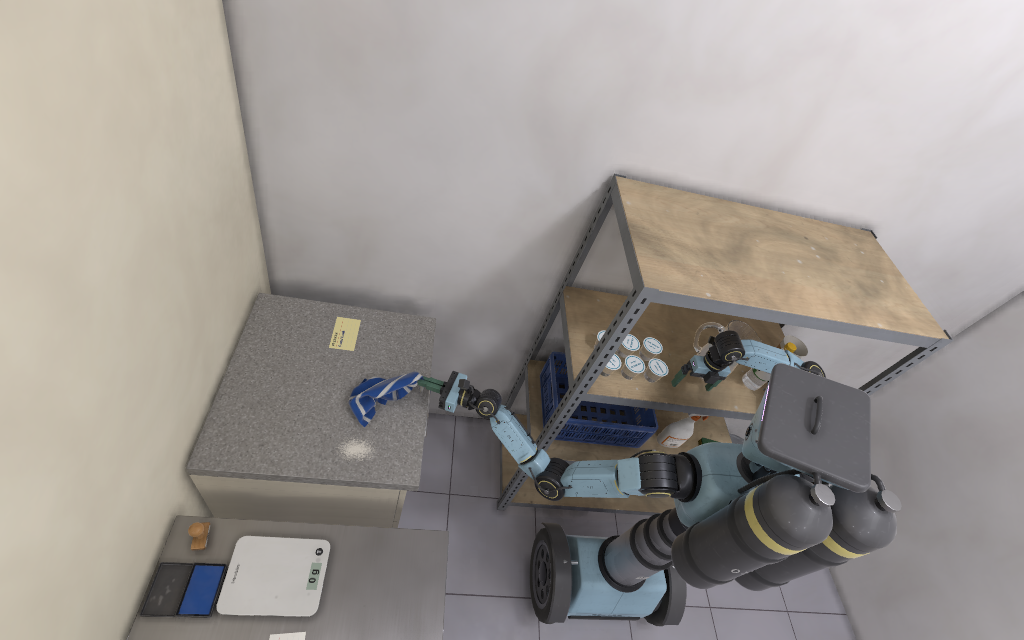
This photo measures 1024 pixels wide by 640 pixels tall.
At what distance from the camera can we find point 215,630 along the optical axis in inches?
43.77

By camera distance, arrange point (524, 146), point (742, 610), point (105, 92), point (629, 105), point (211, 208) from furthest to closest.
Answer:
point (742, 610)
point (524, 146)
point (629, 105)
point (211, 208)
point (105, 92)

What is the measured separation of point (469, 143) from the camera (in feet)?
4.431

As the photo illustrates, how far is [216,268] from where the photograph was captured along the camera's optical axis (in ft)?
4.147

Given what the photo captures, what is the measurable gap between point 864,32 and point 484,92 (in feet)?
2.943

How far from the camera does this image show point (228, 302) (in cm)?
138.3

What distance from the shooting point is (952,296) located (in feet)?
6.154

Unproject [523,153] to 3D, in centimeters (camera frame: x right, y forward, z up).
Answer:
(3.2, 137.7, 46.1)

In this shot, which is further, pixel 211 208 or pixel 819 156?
pixel 819 156

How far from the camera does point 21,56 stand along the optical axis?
591 millimetres

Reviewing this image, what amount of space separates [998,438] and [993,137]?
1183 mm

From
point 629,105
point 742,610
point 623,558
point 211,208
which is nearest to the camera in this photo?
point 211,208

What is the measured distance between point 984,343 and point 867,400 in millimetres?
1352

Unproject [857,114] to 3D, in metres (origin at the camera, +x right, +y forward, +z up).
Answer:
(0.909, 1.309, 0.541)

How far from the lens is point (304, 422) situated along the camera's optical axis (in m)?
1.389

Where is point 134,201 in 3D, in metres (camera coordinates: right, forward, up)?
(-0.656, 0.864, 0.206)

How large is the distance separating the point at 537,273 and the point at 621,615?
136.5 centimetres

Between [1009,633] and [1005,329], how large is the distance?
3.563ft

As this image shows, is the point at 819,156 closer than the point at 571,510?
Yes

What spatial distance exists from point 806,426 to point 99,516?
1.394 metres

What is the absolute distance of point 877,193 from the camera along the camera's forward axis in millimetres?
1505

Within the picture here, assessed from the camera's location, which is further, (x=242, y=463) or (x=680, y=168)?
(x=680, y=168)

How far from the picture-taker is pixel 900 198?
1521 mm
